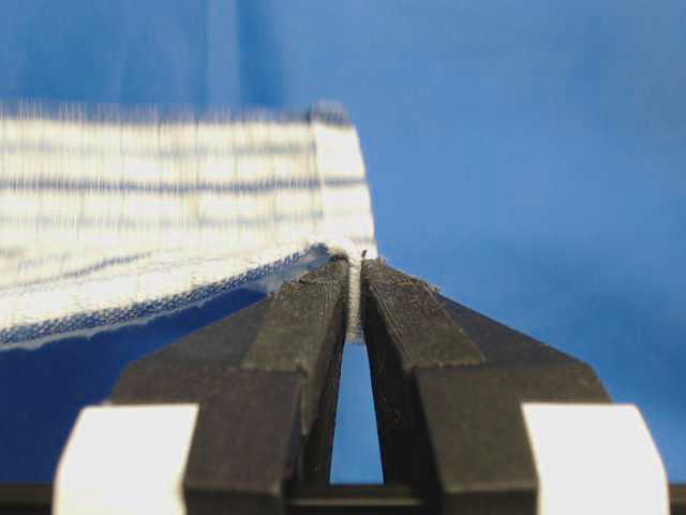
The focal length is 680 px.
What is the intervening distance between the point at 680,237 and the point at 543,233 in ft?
0.210

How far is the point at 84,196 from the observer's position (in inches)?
9.87

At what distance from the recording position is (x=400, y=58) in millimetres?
296

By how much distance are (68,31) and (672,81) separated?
0.271 metres

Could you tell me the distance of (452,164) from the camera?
0.287 metres

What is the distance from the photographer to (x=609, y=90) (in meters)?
0.312

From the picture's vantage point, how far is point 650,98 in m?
0.315

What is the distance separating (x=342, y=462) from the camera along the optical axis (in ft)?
0.796

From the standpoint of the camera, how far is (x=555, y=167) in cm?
29.5

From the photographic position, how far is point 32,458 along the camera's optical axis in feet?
0.734

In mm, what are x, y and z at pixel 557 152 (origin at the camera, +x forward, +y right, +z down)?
(298, 99, -44)

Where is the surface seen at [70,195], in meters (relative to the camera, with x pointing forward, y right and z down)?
(0.250, -0.096, -0.021)

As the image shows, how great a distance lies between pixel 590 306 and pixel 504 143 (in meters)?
0.077

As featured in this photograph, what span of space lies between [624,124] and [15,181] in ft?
0.843

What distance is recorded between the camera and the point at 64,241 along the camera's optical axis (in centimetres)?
24.4

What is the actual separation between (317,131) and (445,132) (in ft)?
0.183

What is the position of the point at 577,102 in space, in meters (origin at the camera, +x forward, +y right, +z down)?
(0.307, 0.111, -0.068)

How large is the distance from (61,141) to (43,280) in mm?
56
